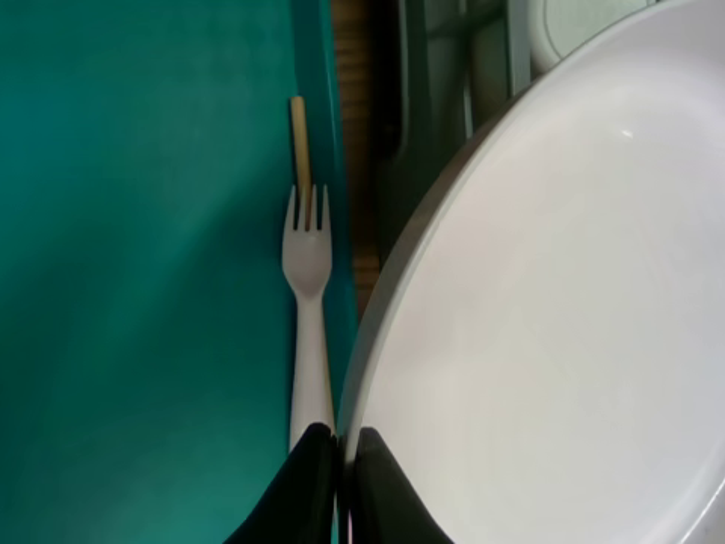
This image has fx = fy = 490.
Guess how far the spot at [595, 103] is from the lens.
0.113 metres.

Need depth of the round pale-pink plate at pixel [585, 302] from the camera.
0.128 metres.

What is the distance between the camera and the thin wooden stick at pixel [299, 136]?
0.247 metres.

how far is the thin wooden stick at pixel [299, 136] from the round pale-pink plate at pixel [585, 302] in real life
0.167 metres.

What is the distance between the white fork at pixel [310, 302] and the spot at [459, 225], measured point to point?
0.160 metres.

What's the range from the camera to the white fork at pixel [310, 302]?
0.255 metres.

